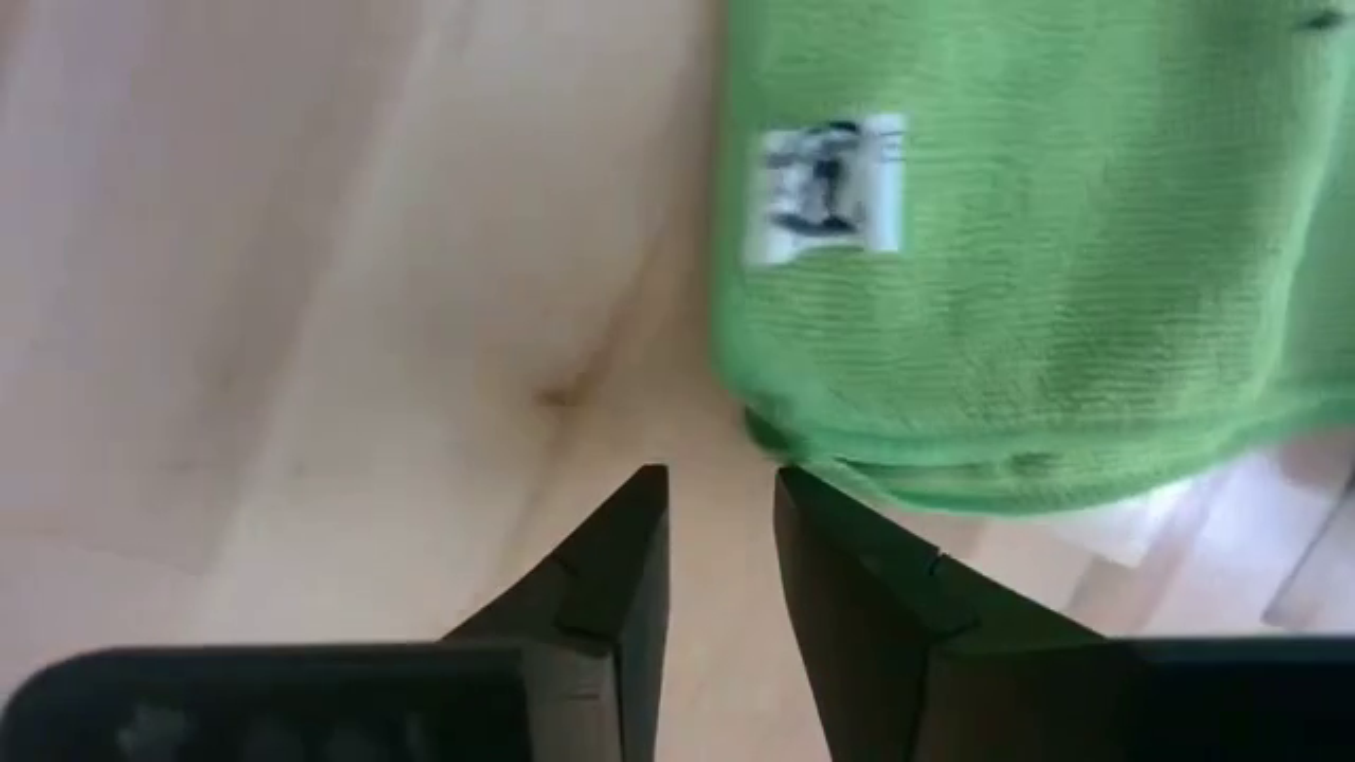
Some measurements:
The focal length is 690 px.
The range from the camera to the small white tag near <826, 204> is 105 mm.
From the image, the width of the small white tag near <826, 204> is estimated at 24 mm.
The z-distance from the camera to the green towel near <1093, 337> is 115 mm.
